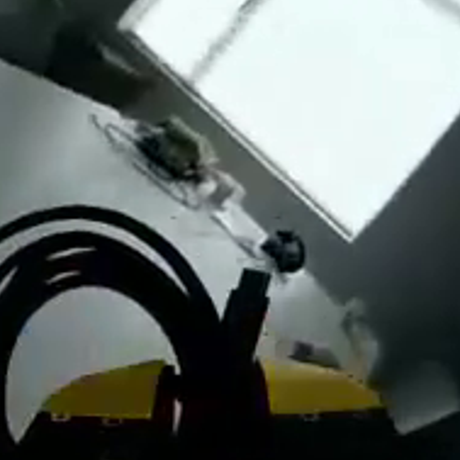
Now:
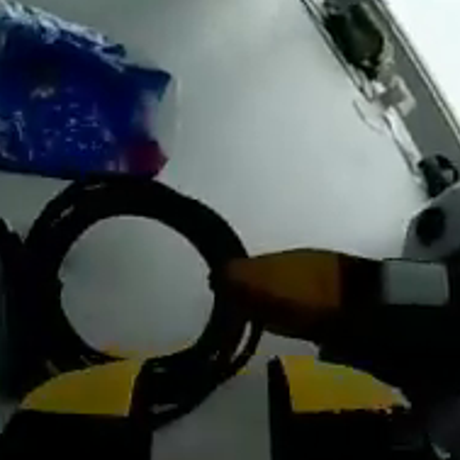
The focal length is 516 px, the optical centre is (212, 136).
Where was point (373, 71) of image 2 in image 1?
[198, 176]
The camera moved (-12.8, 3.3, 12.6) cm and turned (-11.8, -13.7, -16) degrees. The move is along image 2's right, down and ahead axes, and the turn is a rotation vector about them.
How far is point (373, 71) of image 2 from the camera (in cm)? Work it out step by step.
Match in image 1: (198, 176)
Lens distortion: too large to triangulate
Depth ~ 150.3 cm
